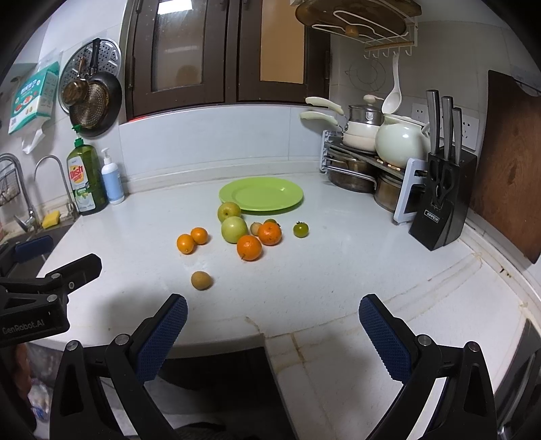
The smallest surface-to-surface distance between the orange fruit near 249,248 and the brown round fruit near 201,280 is 6 cm.
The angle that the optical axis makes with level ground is 30 degrees.
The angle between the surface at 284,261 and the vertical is 90 degrees.
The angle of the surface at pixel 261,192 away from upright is 88 degrees.
